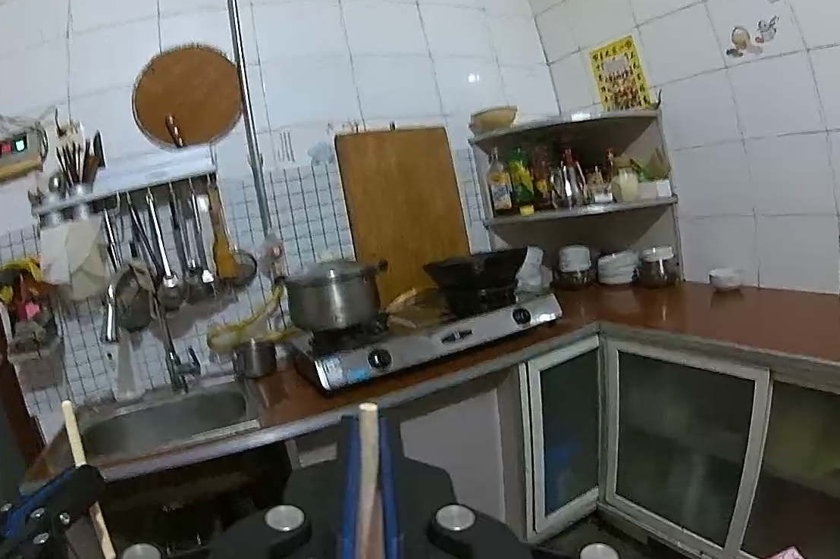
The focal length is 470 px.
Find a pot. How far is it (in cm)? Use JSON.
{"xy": [333, 295], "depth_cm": 117.0}
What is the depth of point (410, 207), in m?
1.599
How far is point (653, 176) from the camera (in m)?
1.419
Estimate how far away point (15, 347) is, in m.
1.066
